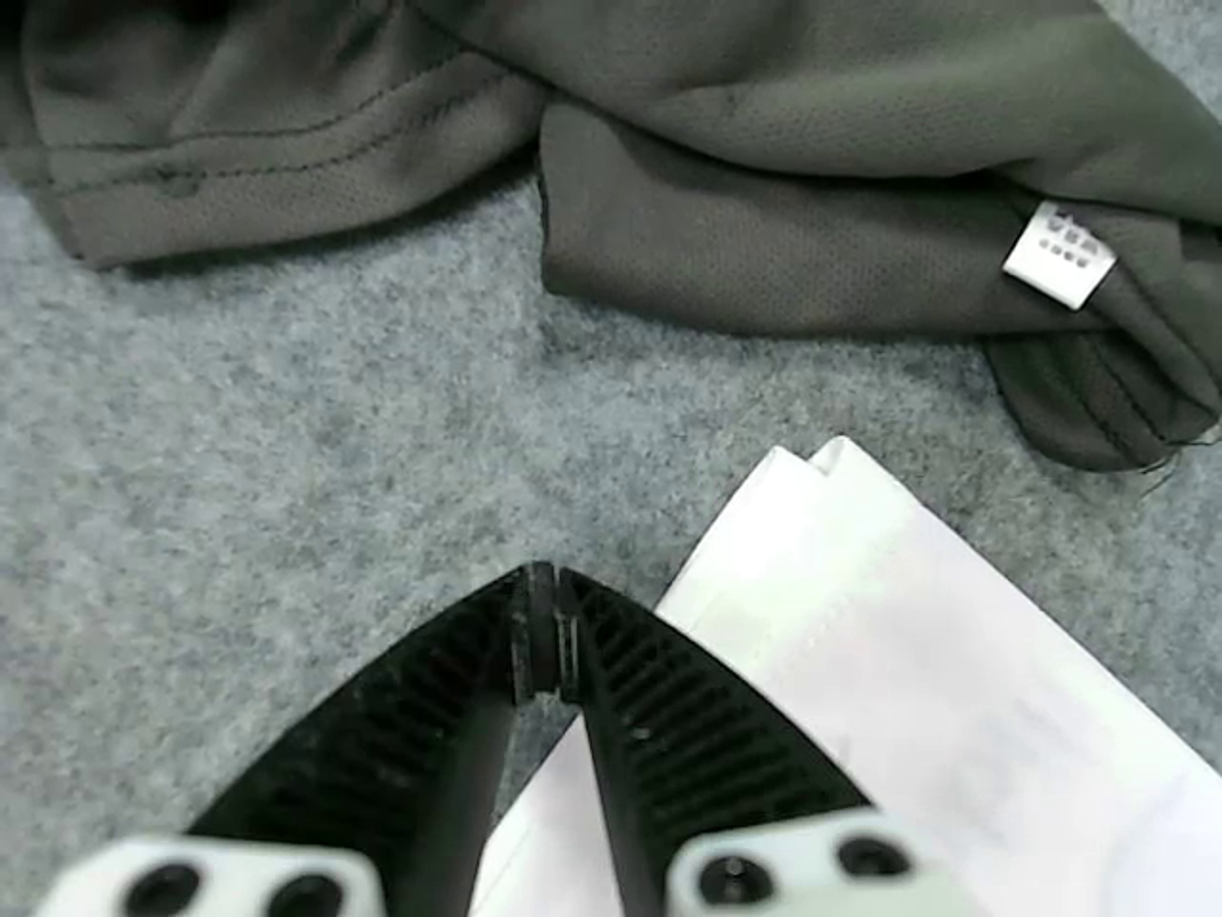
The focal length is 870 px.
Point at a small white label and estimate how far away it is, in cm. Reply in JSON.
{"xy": [1060, 255], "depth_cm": 14.0}
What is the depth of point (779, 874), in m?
0.074
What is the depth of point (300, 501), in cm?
14.6
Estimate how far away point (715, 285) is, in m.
0.144
